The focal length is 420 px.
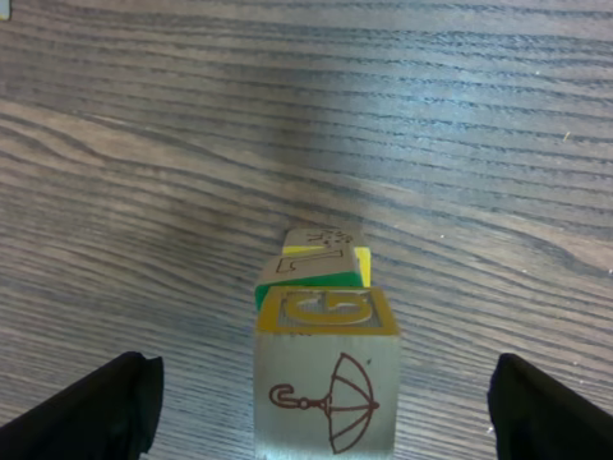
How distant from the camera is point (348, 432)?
84mm

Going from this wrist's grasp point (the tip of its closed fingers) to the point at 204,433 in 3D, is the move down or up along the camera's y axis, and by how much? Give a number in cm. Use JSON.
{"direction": "down", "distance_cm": 5.9}

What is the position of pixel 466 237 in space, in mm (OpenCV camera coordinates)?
(65, 3, 167)

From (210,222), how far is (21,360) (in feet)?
0.358

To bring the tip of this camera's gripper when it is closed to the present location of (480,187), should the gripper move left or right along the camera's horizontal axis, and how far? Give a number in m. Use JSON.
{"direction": "right", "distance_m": 0.069}

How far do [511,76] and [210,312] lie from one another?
0.152 m

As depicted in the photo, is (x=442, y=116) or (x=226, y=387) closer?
(x=442, y=116)

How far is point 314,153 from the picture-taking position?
163mm

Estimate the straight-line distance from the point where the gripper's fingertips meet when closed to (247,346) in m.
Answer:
0.090

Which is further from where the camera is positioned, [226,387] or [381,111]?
[226,387]

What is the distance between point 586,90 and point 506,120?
0.031m

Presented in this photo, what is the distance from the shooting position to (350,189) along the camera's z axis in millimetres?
165

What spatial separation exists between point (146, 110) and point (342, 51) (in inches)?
3.12

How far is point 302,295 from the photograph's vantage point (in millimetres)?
103

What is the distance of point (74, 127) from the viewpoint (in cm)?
16.5

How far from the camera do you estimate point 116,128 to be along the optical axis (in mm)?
164

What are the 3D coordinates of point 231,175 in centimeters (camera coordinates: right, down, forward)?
(-3.0, -2.2, 16.6)

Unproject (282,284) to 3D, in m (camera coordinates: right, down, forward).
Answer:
(-0.006, 0.014, 0.109)

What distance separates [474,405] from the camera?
18.0cm

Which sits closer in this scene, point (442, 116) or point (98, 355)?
point (442, 116)

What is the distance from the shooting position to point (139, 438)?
92 millimetres

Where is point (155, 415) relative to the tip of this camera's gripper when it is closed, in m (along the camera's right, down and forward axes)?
(-0.037, 0.011, 0.005)

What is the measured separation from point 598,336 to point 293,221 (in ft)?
0.451

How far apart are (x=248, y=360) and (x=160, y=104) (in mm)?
112

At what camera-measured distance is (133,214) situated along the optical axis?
0.170m
